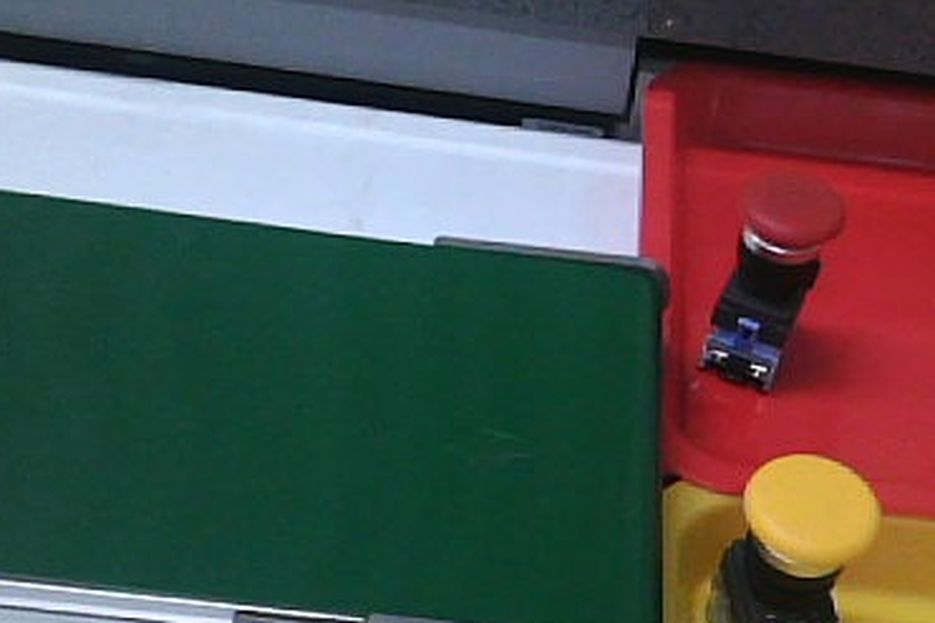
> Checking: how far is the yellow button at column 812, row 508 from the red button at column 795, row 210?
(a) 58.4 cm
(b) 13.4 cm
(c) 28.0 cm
(b)
